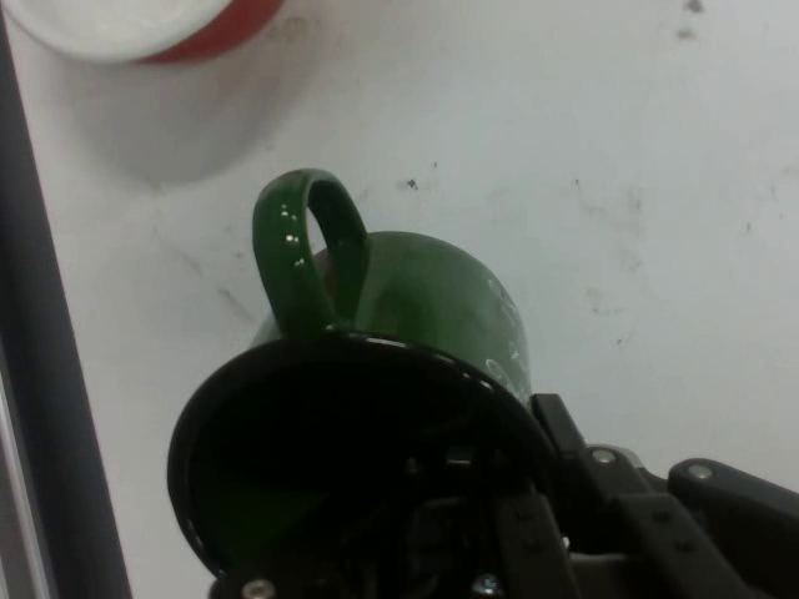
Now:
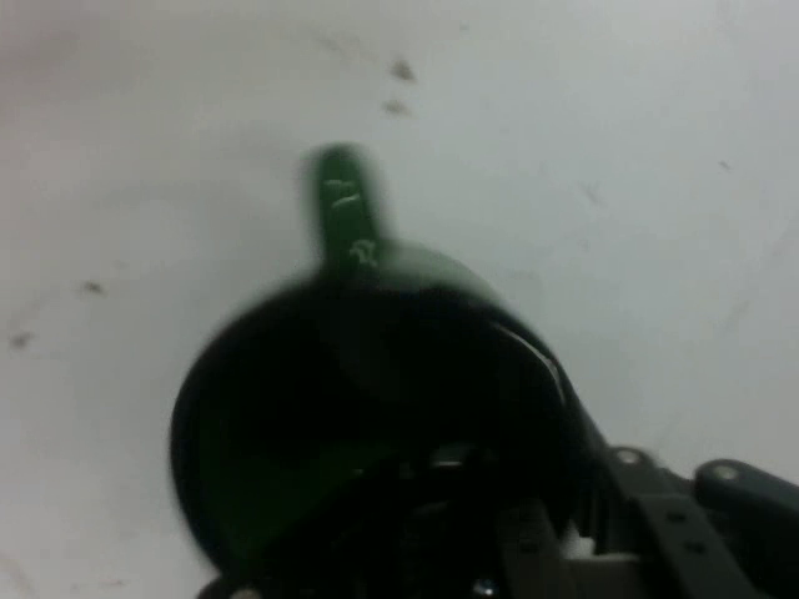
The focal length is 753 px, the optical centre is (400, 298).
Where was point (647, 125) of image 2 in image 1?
out of view
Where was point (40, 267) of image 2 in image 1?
[371, 156]
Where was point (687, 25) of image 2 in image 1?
out of view
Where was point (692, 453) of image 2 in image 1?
out of view
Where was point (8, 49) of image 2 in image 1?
out of view
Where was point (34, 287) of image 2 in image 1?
[365, 172]
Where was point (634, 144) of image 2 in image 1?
out of view
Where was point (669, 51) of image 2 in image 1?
out of view
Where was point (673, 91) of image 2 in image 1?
out of view
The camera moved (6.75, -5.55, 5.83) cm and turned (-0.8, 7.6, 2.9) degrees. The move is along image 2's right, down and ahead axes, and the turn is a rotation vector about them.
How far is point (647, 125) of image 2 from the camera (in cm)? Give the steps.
Match in image 1: out of view, so can't triangulate
Depth ≈ 23.2 cm
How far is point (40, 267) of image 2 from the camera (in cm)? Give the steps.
Match in image 1: (371, 156)
Lens distortion: small
Corrected for the turn = (371, 156) rotated by (0.8, -7.6, -2.9) degrees = (262, 147)
Disparity in x = 262 − 40 = 222 px
Pixels from centre = 262 − 400 = -138 px
Depth = (focal length × move right − pixels from centre × move ahead) / disparity = (753 × 6.75 − (-138) × 5.83) / 222 = (5082.75 − (-804.54)) / 222 = 5887.29 / 222 = 26.5 cm
